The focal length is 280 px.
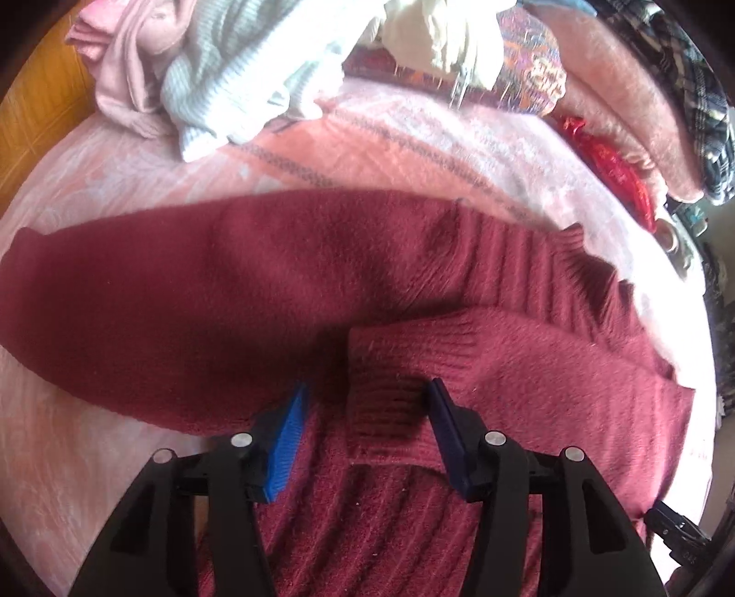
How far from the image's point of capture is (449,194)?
21.9 centimetres

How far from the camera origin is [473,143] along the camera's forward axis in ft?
0.880

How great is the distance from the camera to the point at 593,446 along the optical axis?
0.437ft

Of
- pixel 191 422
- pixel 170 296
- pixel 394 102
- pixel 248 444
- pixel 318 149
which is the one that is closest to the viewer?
pixel 248 444

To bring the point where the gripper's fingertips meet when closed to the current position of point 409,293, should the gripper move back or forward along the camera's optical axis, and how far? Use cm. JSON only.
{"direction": "forward", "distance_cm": 3.1}

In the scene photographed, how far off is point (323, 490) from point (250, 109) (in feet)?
0.909

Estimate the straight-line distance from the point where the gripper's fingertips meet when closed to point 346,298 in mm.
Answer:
51

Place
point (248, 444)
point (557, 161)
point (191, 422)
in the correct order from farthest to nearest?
point (557, 161), point (191, 422), point (248, 444)

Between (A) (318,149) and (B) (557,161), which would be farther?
(B) (557,161)

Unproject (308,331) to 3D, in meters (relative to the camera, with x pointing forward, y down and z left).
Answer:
(0.144, 0.010, 0.030)

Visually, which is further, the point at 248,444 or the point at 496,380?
the point at 496,380

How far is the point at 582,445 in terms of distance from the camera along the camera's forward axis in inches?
5.22

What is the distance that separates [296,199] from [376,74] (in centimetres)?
26.2

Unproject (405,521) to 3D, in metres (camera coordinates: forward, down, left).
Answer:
(0.113, 0.105, -0.019)

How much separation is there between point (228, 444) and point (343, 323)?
0.296 ft

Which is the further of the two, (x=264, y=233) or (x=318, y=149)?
(x=318, y=149)

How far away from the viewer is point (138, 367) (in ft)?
0.392

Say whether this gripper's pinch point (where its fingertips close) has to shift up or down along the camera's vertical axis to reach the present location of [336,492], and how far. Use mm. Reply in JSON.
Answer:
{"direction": "down", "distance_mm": 51}

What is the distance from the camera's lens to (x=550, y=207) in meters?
0.253

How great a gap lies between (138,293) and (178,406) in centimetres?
8.0

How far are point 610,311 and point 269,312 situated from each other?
0.901 ft

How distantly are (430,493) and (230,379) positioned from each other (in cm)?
11.7

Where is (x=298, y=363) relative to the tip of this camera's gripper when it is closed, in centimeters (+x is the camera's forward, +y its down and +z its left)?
(0.7, -1.0, 3.4)

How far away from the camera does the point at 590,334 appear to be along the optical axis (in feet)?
0.600

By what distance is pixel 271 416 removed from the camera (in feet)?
0.296

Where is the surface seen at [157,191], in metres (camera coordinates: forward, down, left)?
(0.181, -0.106, 0.184)

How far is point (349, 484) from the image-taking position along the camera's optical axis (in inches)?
4.63
